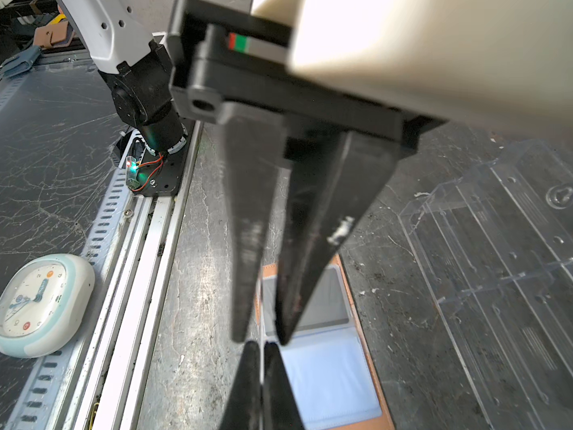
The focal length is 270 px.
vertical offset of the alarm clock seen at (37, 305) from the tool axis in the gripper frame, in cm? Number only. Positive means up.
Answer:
-14.1
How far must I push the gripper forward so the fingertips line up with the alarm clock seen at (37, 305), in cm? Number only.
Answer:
15.4
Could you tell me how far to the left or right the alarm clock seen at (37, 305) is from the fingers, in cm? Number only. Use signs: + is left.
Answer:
24.0
